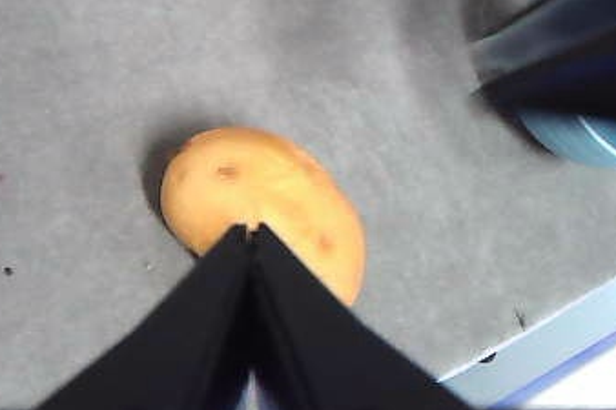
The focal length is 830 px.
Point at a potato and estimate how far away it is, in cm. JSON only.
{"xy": [232, 175], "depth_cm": 33.2}
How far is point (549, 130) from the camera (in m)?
0.465
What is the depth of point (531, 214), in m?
0.467
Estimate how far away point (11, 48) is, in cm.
34.4
